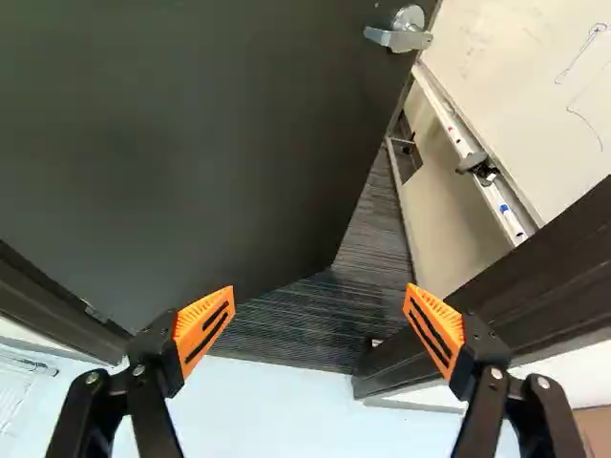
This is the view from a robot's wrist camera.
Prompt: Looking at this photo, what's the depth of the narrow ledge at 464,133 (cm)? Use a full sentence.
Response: The distance from the camera to the narrow ledge at 464,133 comes out to 96.8 cm.

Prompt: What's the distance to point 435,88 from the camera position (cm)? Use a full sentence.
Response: The distance between the lens and point 435,88 is 125.4 cm.

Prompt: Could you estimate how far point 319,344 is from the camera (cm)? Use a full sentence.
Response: The distance from the camera to point 319,344 is 100.1 cm.

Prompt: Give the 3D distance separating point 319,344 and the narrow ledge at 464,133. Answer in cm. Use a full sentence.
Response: The Euclidean distance from point 319,344 to the narrow ledge at 464,133 measures 111.0 cm.

